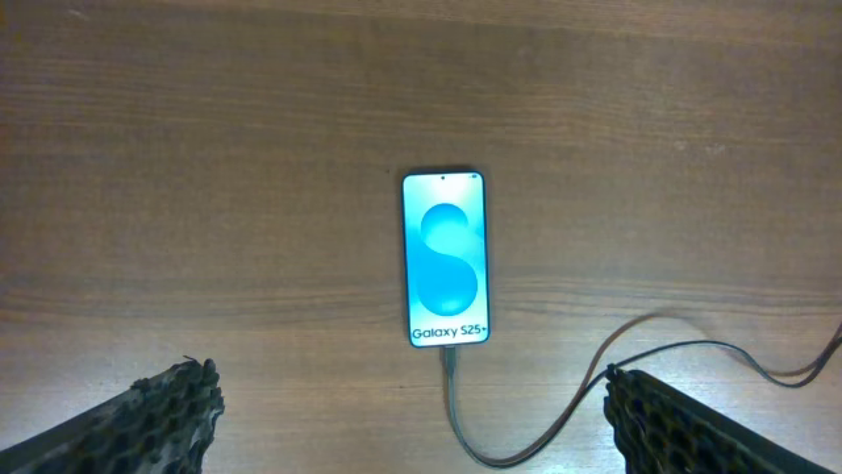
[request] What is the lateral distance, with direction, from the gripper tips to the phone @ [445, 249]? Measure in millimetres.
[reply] right 21
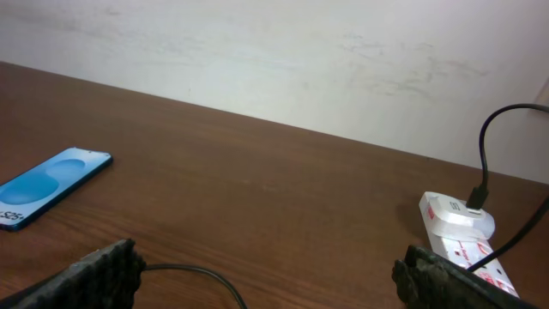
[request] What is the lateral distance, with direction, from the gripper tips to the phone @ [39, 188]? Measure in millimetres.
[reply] left 286
